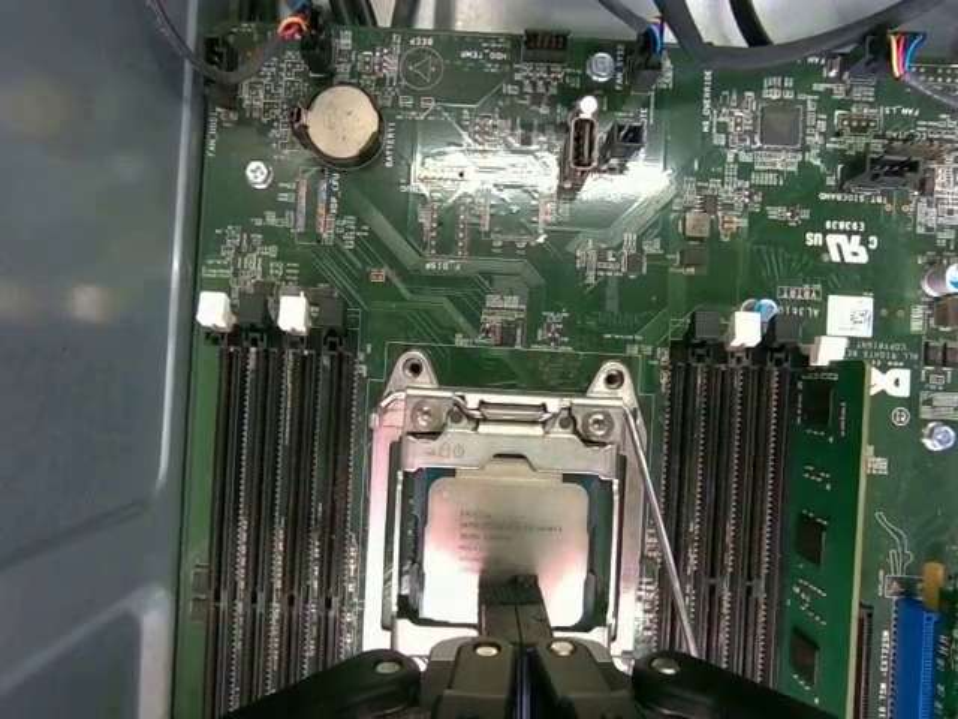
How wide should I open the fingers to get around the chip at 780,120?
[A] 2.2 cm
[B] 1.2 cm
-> [B] 1.2 cm
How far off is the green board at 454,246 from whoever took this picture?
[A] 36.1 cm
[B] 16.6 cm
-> [B] 16.6 cm
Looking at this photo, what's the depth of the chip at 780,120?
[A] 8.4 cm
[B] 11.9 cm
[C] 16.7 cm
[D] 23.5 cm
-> [C] 16.7 cm
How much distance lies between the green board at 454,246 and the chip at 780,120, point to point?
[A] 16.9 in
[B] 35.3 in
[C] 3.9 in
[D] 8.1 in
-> [C] 3.9 in
